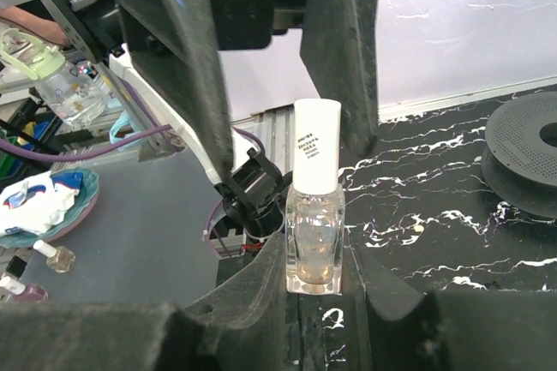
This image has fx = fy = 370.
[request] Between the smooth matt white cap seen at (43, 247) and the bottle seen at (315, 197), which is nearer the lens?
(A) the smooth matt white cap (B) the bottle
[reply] (B) the bottle
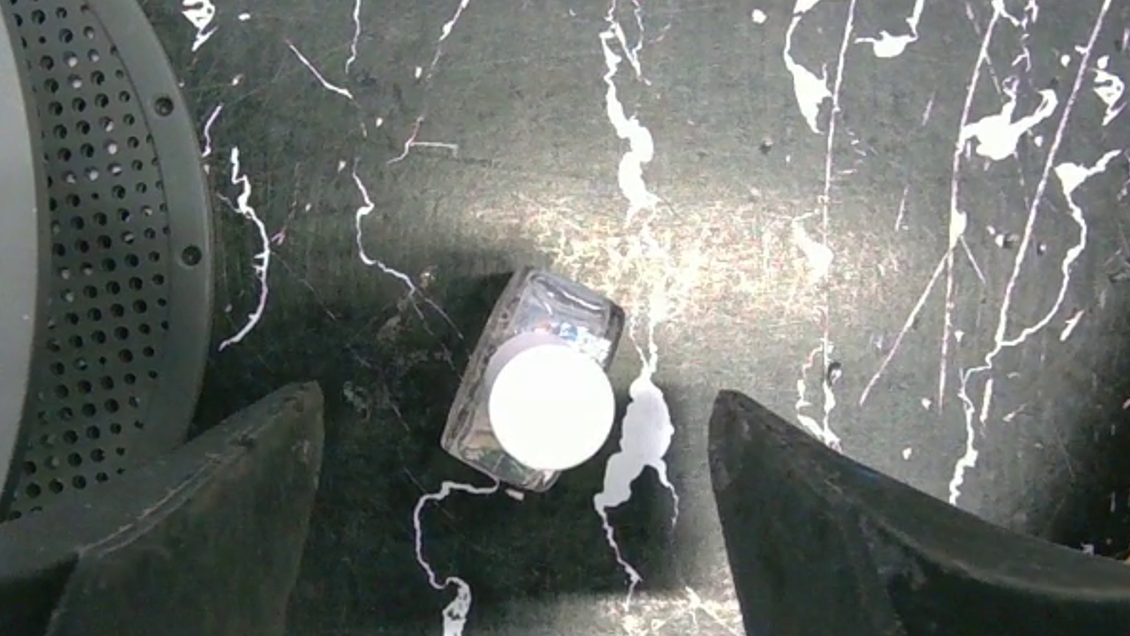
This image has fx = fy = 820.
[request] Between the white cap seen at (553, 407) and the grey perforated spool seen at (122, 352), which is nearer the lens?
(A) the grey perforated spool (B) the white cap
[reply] (B) the white cap
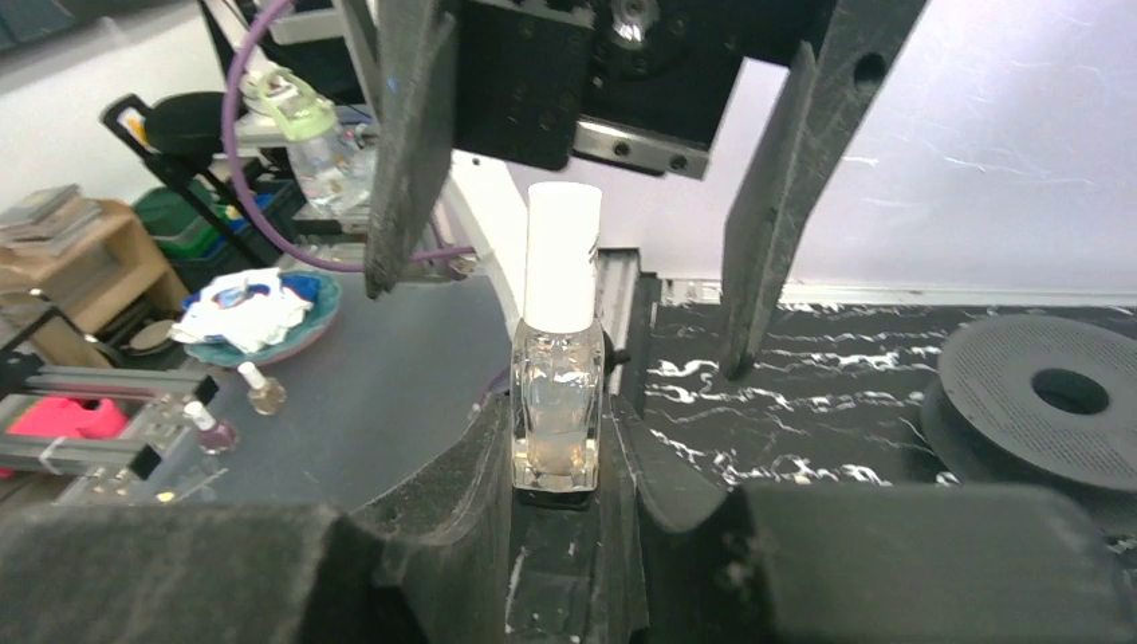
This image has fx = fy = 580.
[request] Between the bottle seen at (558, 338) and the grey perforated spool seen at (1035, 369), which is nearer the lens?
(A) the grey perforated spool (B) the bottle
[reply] (B) the bottle
